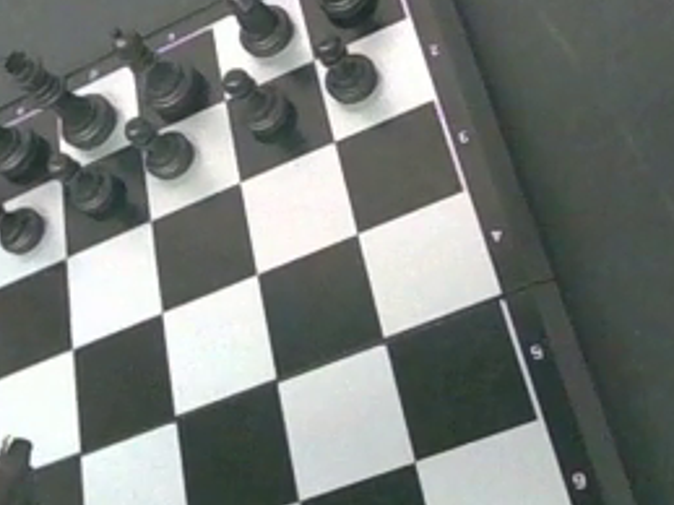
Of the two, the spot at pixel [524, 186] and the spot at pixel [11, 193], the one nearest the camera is the spot at pixel [524, 186].
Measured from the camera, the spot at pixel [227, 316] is 11.4 inches away.
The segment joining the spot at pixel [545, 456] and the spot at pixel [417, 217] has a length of 2.8 inches.
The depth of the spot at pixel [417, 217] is 10.9 inches.
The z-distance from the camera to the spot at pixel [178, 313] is 11.6 inches.
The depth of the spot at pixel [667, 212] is 10.4 inches.
